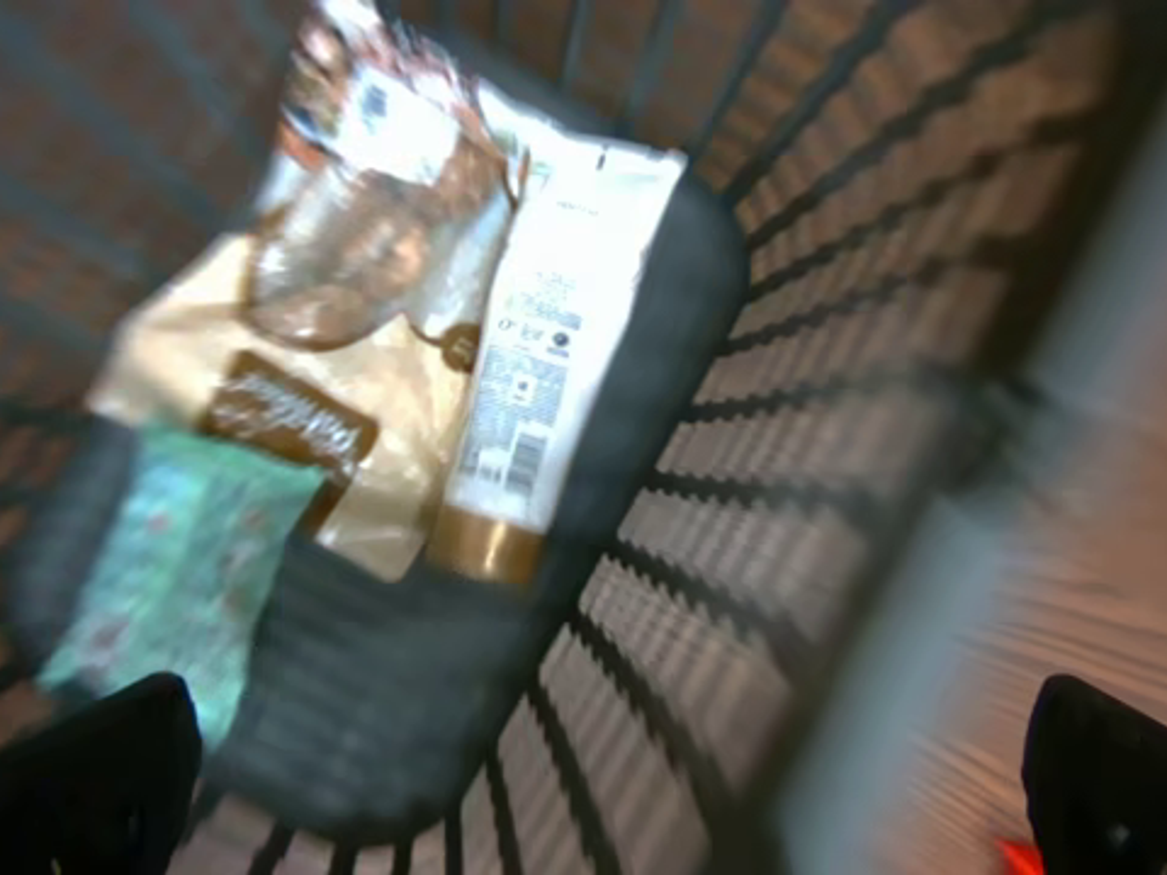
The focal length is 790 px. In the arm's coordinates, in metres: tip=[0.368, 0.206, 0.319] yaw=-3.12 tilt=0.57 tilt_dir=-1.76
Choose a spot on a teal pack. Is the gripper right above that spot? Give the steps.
Teal pack: at (176, 586)
Going straight down, the gripper lands at: (516, 573)
Error right in the picture ≈ -0.148 m
Error up in the picture ≈ -0.007 m
Picture right, in the arm's axes = (cos(yaw), sin(yaw)) = (cos(-3.12), sin(-3.12)) = (-1.000, -0.022)
Picture up, in the arm's axes = (-sin(yaw), cos(yaw)) = (0.022, -1.000)
Move = error right × picture right + error up × picture up = -0.148 × (-1.000, -0.022) + (-0.007) × (0.022, -1.000) = (0.148, 0.010) m
Target = tip + move = (0.368, 0.206) + (0.148, 0.010) = (0.516, 0.216) m
Distance to move = √(0.148² + 0.010²) = 0.148 m
Lined up (within 0.02 m)? 0.148 ≥ 0.02, so no
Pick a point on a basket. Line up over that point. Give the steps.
Basket: at (485, 730)
Going straight down, the gripper lands at: (516, 573)
Error right in the picture ≈ -0.013 m
Error up in the picture ≈ -0.074 m
Picture right, in the arm's axes = (cos(yaw), sin(yaw)) = (cos(-3.12), sin(-3.12)) = (-1.000, -0.022)
Picture up, in the arm's axes = (-sin(yaw), cos(yaw)) = (0.022, -1.000)
Move = error right × picture right + error up × picture up = -0.013 × (-1.000, -0.022) + (-0.074) × (0.022, -1.000) = (0.011, 0.074) m
Target = tip + move = (0.368, 0.206) + (0.011, 0.074) = (0.379, 0.280) m
Distance to move = √(0.011² + 0.074²) = 0.075 m
Lined up to begin with (within 0.02 m)? 0.075 ≥ 0.02, so no
